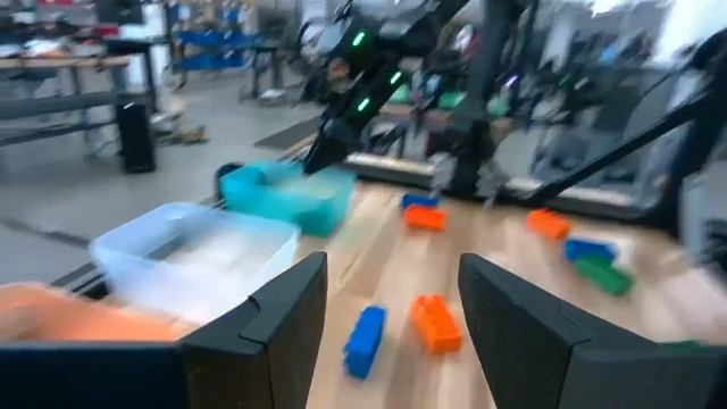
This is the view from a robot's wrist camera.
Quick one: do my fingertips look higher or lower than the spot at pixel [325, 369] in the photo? Higher.
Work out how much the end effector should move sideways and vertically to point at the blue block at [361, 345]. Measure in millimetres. Left by 15 millimetres, then down by 170 millimetres.
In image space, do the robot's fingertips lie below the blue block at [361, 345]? No.
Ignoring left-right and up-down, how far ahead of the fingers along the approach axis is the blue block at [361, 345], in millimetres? Around 166 millimetres.
